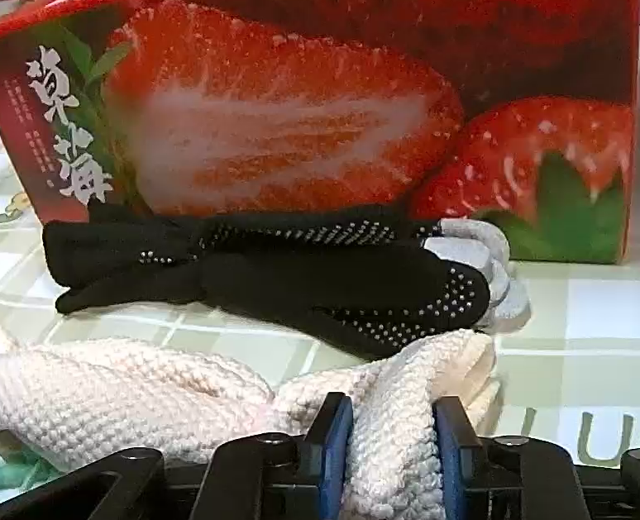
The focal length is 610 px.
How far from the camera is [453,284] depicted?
7.92 inches

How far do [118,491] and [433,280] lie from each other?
0.461 ft

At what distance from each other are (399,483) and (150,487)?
0.183 feet

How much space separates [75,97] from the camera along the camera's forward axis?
262 mm

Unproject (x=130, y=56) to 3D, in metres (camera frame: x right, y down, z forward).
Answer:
(-0.080, -0.083, 0.237)

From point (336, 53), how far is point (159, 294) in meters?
0.13

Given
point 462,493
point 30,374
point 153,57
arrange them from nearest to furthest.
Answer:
point 462,493 < point 30,374 < point 153,57

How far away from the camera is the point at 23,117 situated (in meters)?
0.28

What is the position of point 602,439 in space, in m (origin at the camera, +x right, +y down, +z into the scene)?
(0.082, 0.053, 0.163)

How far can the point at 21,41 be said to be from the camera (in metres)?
0.25

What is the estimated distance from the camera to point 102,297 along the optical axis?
0.27 meters

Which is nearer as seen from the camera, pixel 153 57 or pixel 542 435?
pixel 542 435

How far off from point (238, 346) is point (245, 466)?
152 millimetres

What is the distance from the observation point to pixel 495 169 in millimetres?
213

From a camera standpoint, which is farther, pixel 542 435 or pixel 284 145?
pixel 284 145

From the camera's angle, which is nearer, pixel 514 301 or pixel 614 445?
pixel 614 445

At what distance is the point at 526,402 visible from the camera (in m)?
0.18

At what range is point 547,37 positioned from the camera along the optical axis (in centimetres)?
17.6

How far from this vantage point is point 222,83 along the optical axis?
231mm

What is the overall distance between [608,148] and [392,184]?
8.2 cm

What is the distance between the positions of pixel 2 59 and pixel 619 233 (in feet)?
0.95

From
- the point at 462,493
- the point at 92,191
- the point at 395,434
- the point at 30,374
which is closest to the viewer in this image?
the point at 462,493

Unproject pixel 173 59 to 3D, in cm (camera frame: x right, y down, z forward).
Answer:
(-5.9, -7.9, 23.1)
